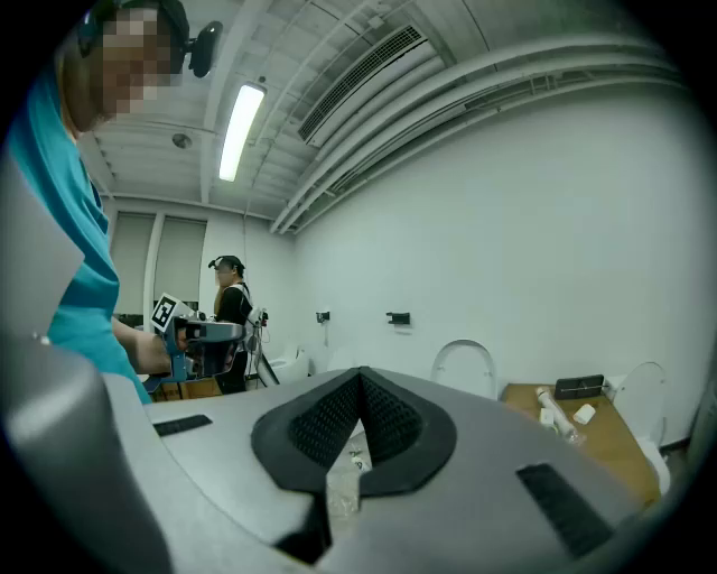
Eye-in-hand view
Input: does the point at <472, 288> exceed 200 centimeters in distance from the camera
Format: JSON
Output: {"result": false}
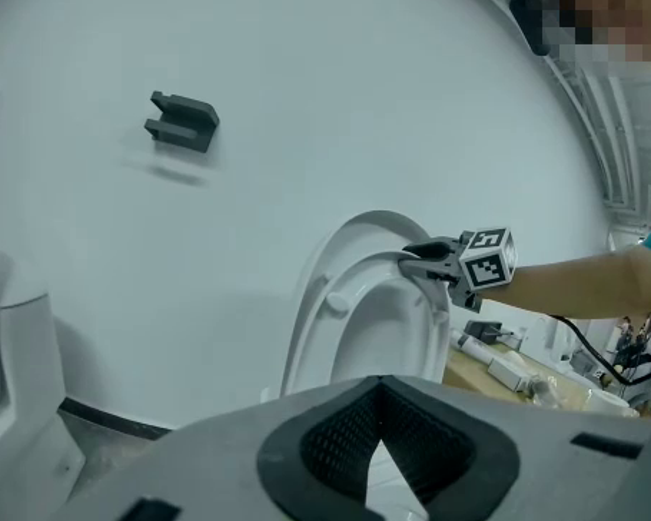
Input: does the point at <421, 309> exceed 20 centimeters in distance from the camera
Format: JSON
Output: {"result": true}
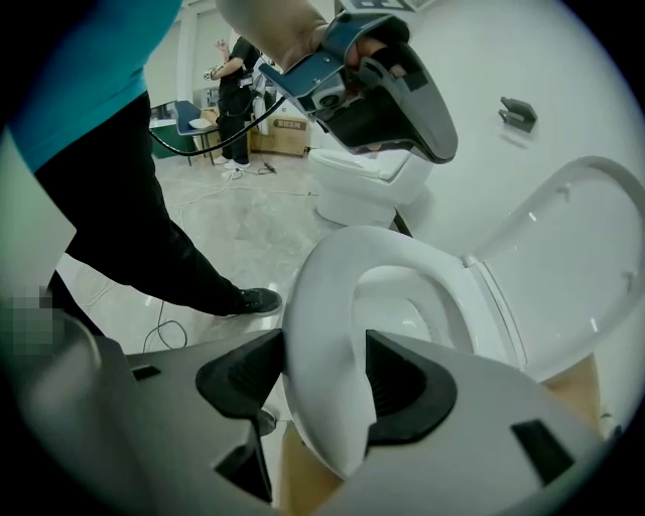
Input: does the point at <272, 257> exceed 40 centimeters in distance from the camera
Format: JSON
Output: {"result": true}
